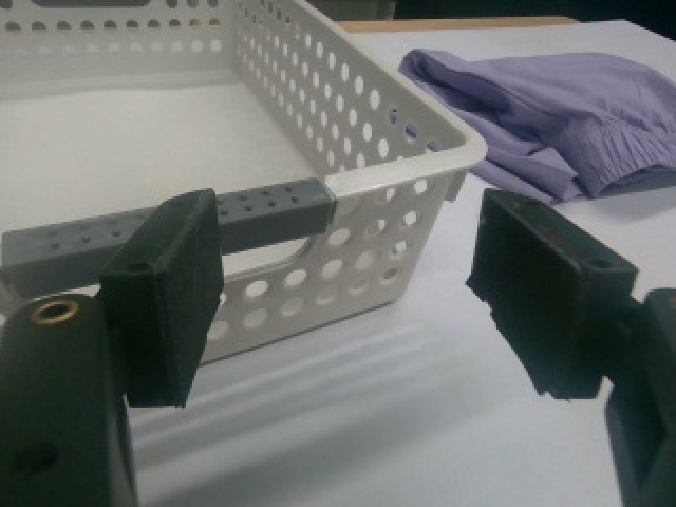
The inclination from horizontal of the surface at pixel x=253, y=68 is 87 degrees.
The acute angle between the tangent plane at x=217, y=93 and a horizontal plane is 2 degrees.
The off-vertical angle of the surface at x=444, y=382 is 90 degrees.
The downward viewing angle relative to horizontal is 42 degrees.
